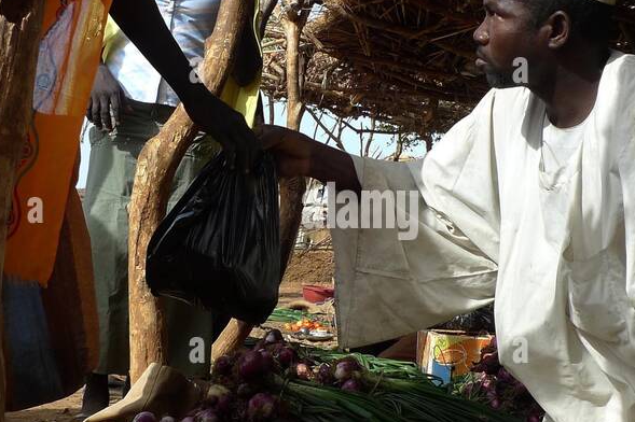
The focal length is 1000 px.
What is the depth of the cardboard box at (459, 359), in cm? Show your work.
Opposite edges: (417, 344), (492, 344)
Physical size ≈ 39.5 cm
Size in the image = 492 − 417 = 75 px
Depth = focal length × physical size / size in the image = 1000 × 39.5 / 75 = 526.7 cm
